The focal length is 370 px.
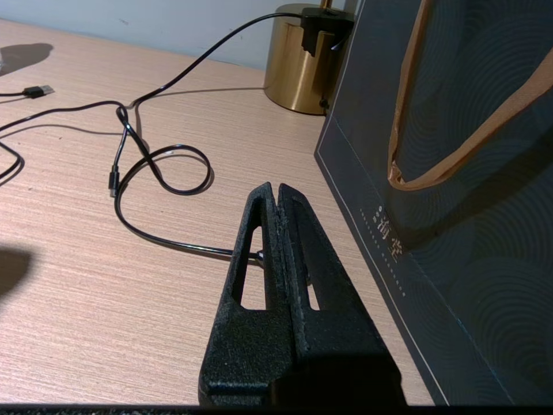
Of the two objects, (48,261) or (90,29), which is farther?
(90,29)

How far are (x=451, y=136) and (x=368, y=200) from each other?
0.108 meters

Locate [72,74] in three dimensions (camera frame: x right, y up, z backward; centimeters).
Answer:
(-27.8, 18.2, -48.1)

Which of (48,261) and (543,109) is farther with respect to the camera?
(48,261)

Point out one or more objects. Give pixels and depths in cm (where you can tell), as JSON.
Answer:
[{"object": "dark paper bag", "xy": [478, 202], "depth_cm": 21.6}, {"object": "different black cable", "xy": [155, 165]}]

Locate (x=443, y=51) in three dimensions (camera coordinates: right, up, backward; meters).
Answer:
(0.101, 0.095, -0.234)

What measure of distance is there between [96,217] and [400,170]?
251 millimetres

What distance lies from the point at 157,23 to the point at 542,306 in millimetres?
593

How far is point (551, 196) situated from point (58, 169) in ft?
1.233

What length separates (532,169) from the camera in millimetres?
185

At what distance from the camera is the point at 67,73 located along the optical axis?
47.8 centimetres

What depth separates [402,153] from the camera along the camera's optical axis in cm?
28.1

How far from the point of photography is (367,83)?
1.060ft

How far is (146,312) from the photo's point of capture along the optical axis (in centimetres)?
25.5

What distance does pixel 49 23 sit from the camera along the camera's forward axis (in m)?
0.572

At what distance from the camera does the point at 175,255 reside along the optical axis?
11.76 inches

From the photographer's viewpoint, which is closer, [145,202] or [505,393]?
[505,393]

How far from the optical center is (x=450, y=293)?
0.242m
